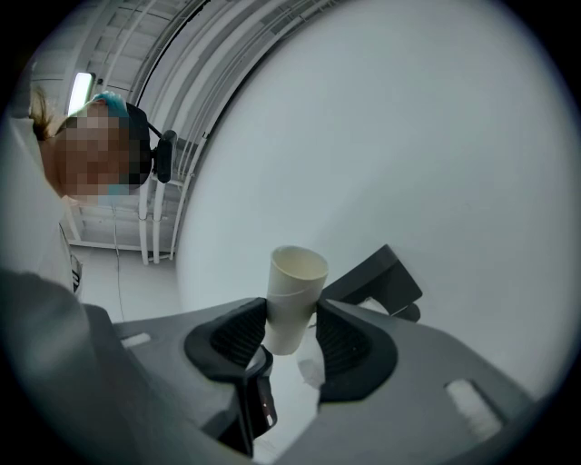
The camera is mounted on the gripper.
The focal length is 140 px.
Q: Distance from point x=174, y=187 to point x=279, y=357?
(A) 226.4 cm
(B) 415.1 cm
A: (A)
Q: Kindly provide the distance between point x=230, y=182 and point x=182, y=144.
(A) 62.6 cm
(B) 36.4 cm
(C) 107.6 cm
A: (C)
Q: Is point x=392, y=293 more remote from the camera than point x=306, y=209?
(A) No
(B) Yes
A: (A)
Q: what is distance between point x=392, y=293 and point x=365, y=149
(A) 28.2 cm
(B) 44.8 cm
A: (A)
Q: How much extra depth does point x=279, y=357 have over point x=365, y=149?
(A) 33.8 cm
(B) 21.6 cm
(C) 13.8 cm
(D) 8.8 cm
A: (D)
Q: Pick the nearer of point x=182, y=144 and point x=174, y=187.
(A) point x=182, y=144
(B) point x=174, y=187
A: (A)
